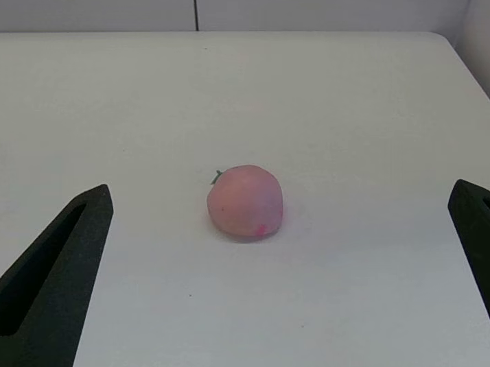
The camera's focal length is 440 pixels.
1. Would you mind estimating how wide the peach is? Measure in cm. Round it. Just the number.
6
